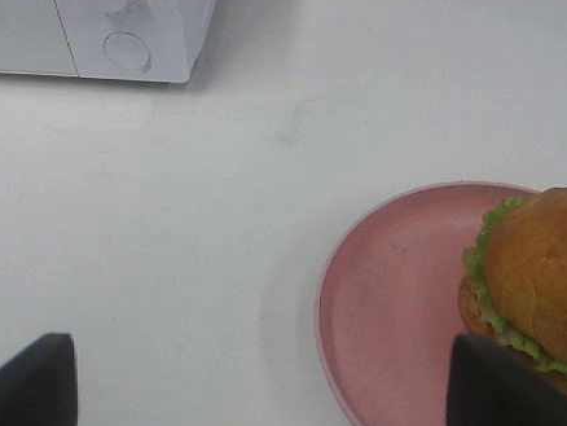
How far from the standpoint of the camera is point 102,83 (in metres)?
0.548

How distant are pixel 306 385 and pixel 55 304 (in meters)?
0.168

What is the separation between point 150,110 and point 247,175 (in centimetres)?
10.9

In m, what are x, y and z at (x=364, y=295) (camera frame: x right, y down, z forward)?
(0.050, 0.051, 0.403)

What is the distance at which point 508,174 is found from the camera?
18.82 inches

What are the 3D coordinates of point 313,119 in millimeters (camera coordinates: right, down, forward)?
(24, -75, 516)

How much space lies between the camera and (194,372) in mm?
382

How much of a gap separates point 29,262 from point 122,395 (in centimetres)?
12.1

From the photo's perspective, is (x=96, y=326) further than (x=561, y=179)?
No

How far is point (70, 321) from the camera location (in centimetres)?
40.4

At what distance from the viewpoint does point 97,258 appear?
43.3 centimetres

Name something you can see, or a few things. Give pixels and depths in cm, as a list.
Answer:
- round pink plate (394, 312): 39.7 cm
- button (127, 49): 50.1 cm

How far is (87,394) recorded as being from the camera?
0.374 metres

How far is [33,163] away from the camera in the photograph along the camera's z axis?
48.9cm

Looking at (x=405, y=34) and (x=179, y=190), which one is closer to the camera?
(x=179, y=190)

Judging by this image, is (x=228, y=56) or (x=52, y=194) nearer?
(x=52, y=194)

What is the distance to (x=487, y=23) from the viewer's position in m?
0.594

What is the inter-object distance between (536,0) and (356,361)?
1.378 feet
